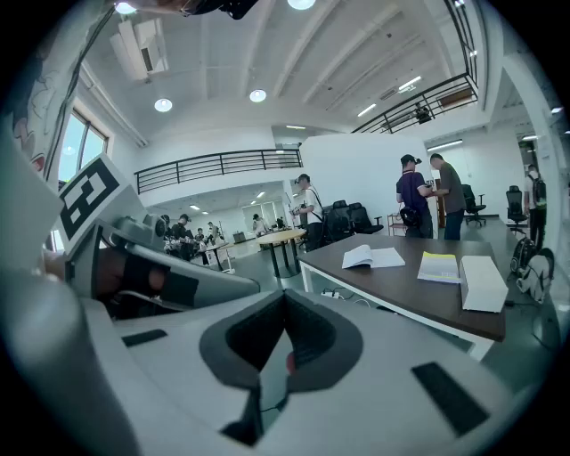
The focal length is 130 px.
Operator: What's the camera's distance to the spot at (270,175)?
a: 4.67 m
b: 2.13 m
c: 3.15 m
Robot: a
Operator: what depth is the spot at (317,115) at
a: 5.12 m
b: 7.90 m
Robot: a
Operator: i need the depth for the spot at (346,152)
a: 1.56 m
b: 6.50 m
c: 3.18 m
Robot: c
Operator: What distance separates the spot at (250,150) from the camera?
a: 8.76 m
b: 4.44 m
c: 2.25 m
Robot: b
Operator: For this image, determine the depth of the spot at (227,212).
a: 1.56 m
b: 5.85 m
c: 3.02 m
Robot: b
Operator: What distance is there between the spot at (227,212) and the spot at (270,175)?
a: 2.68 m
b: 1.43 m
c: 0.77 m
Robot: a
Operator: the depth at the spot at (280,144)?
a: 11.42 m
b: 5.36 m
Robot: b
